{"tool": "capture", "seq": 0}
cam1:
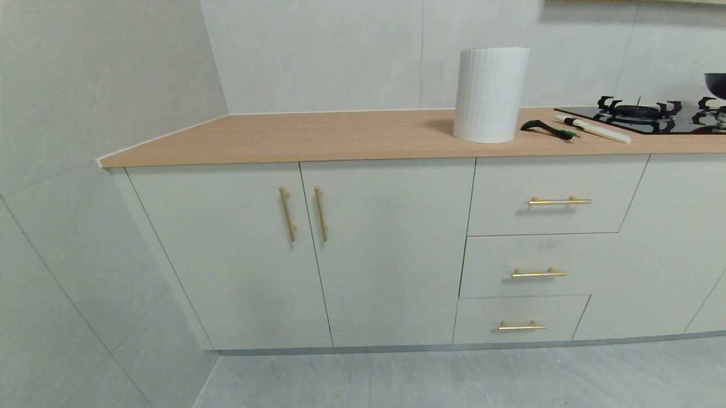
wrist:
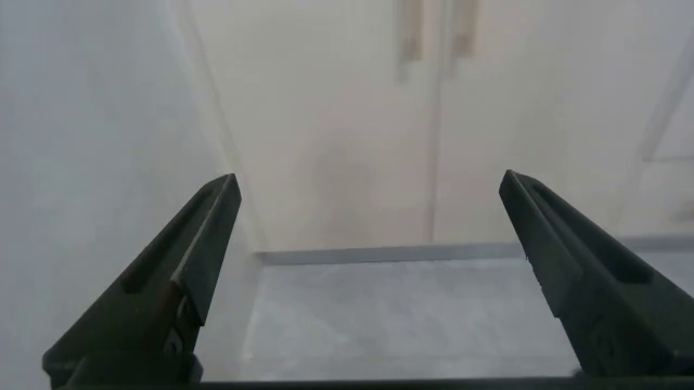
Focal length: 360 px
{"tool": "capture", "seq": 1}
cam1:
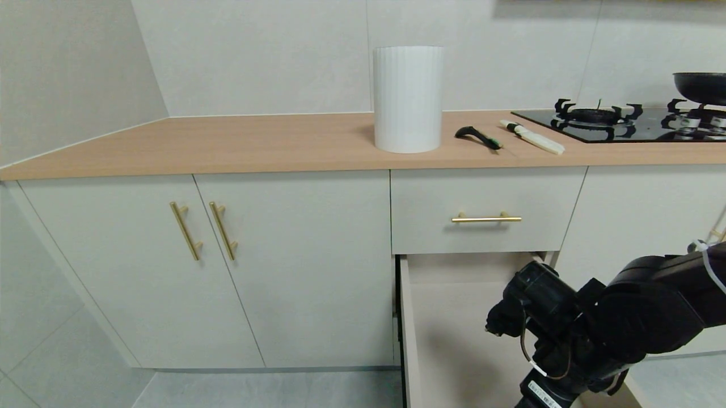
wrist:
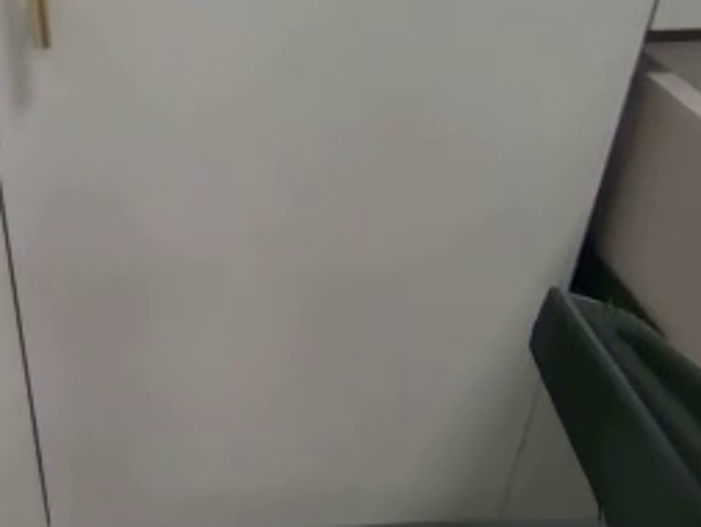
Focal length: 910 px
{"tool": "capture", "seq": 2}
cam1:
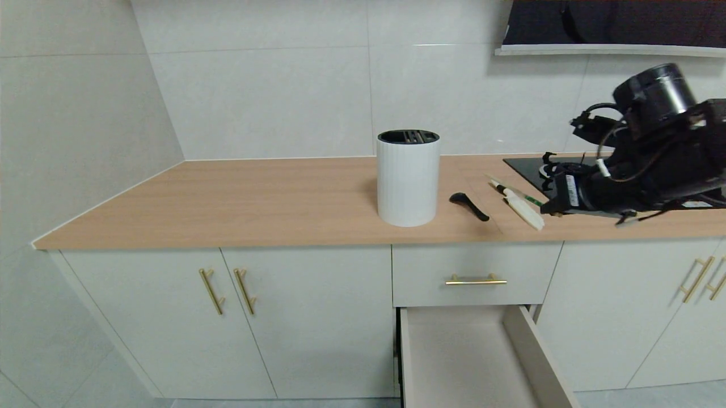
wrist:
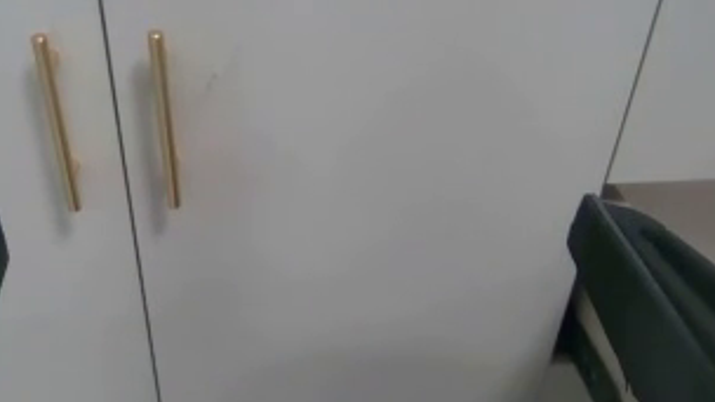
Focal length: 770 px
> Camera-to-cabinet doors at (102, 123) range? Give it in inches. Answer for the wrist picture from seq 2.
23.3 inches.
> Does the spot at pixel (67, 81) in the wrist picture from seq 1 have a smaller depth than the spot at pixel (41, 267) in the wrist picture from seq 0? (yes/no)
No.
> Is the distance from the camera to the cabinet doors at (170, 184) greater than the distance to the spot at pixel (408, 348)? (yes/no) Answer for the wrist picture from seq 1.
No.
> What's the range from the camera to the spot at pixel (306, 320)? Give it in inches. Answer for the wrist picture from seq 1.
27.4 inches.
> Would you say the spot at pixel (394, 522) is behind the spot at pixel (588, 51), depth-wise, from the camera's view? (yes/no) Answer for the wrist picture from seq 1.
Yes.
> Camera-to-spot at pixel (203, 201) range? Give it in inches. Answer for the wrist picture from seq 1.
24.5 inches.
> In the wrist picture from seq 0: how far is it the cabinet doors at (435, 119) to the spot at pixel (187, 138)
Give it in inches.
18.1 inches.
